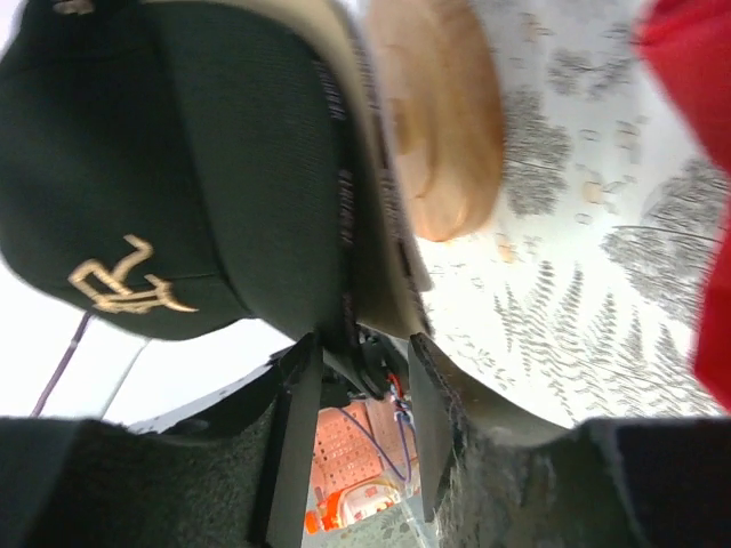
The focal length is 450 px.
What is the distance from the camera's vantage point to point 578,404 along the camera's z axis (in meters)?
0.24

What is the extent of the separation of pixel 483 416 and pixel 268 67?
0.11 meters

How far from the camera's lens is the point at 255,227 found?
156 mm

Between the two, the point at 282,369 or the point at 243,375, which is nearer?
the point at 282,369

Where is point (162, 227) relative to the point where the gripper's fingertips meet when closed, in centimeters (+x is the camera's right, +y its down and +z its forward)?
(-8.2, -3.9, 2.8)

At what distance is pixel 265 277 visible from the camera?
0.535ft

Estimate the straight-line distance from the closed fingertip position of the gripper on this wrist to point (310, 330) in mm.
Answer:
20

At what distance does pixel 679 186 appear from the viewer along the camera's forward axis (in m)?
0.14

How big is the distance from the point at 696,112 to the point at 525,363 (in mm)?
208

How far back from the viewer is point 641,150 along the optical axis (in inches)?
6.08

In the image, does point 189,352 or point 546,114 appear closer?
point 546,114

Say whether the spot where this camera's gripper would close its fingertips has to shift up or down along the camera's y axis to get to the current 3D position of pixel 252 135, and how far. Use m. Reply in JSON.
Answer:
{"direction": "up", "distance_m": 0.065}

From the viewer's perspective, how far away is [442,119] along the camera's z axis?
23.3cm

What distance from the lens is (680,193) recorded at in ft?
0.48

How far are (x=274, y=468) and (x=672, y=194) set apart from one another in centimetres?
15.1

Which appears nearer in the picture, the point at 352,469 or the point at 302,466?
the point at 302,466

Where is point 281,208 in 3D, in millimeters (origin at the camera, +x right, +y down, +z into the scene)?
(-28, -23, 144)

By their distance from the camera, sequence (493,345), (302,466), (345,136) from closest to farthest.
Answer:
(302,466) < (345,136) < (493,345)

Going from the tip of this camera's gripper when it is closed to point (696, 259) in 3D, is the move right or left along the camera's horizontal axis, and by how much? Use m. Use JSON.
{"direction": "right", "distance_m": 0.110}

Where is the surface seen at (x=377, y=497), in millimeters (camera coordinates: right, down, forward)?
(16, 438, 893)

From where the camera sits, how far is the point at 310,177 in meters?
0.13

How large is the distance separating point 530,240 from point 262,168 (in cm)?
14.8

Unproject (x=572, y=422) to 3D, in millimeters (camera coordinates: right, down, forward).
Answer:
(113, 80, 248)

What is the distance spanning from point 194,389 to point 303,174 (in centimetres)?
84.1

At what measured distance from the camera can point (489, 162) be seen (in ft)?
0.75

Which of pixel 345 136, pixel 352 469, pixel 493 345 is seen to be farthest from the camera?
pixel 352 469
